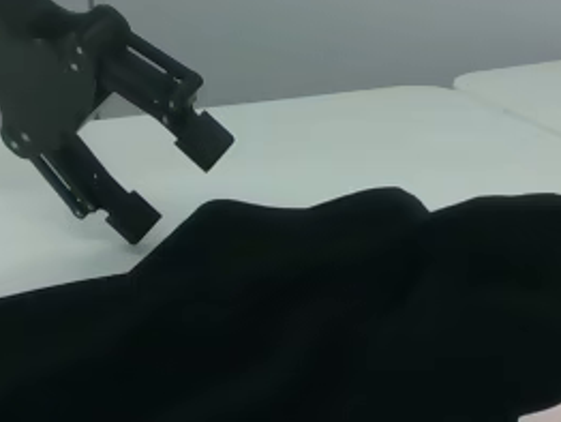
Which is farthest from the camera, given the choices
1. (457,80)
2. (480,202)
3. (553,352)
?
(457,80)

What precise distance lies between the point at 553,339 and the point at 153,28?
1.426ft

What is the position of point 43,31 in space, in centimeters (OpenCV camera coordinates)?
(-9.0, -6.9, 49.0)

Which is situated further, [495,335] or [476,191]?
[476,191]

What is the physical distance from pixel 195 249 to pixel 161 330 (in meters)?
0.075

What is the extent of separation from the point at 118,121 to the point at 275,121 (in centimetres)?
9.5

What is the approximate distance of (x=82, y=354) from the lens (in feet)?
1.544

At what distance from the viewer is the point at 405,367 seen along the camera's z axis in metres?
0.464

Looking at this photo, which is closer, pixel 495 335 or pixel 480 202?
pixel 495 335

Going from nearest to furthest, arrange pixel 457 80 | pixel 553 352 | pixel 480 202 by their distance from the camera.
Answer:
pixel 553 352, pixel 480 202, pixel 457 80

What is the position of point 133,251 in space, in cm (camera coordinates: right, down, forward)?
(-6.7, 1.9, 58.8)

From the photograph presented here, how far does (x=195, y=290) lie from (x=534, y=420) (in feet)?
0.485

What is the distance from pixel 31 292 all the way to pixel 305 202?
6.76 inches

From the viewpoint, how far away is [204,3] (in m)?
0.848

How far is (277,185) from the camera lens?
67.0cm

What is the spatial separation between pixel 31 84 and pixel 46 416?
138mm

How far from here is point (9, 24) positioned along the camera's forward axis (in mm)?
486

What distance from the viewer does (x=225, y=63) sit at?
868 mm

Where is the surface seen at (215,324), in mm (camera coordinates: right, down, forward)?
(-25, 43, 492)

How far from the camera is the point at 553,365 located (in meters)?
0.468

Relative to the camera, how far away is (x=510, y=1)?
919 mm

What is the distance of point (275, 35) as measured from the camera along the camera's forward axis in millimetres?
872

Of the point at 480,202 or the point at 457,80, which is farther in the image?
the point at 457,80
